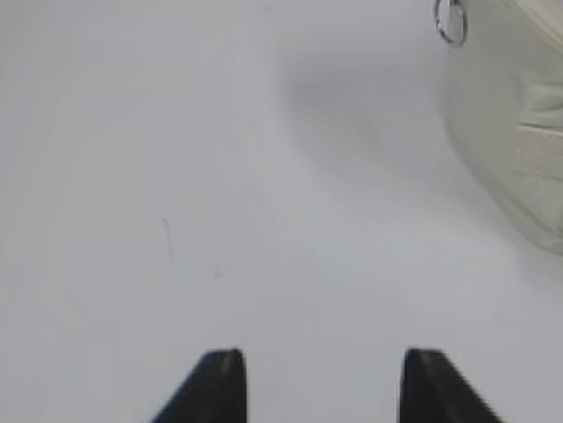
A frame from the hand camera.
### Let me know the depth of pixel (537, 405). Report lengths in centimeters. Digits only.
39.5

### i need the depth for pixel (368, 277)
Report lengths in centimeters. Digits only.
45.4

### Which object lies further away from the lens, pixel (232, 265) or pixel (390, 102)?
pixel (390, 102)

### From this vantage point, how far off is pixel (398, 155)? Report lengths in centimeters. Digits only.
51.7

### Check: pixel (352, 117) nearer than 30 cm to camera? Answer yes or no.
No.

